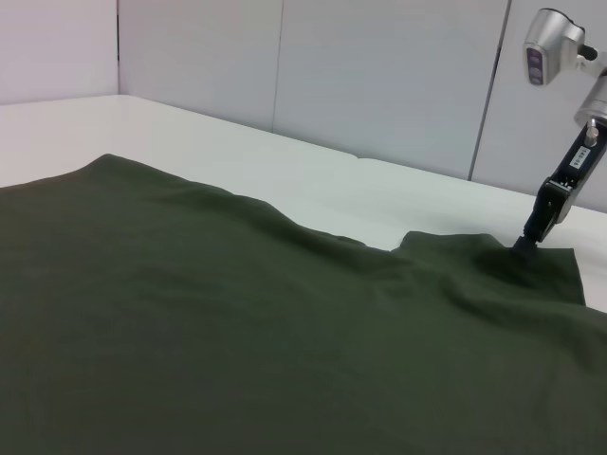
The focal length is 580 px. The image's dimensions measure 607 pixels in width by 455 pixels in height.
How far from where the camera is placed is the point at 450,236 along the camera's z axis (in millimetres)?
656

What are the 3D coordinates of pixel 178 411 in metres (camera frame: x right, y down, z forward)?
(-0.069, 0.106, 0.342)

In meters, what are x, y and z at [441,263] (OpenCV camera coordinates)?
(0.144, 0.032, 0.576)

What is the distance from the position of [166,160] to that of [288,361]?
1.679 ft

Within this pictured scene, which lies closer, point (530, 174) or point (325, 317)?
point (325, 317)

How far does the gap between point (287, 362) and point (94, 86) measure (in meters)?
0.982

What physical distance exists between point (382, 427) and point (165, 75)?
1.005 meters

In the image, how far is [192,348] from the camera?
1.325 ft

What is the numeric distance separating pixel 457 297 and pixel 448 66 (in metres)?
0.509

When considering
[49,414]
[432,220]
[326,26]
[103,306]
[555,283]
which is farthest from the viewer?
[326,26]

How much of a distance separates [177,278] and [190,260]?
3.7cm

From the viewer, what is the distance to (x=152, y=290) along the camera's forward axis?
0.473 m

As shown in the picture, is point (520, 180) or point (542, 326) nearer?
point (542, 326)

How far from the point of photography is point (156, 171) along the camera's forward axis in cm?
75.8

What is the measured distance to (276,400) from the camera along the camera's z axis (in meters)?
0.360

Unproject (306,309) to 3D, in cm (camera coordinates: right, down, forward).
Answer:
(0.8, 6.4, 46.9)

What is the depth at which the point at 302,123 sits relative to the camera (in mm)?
1057

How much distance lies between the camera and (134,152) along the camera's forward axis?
0.860m

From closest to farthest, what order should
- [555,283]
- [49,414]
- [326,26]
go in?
1. [49,414]
2. [555,283]
3. [326,26]

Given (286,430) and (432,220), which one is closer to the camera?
(286,430)

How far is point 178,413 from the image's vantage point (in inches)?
13.39

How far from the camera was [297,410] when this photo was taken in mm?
353

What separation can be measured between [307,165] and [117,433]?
24.61 inches
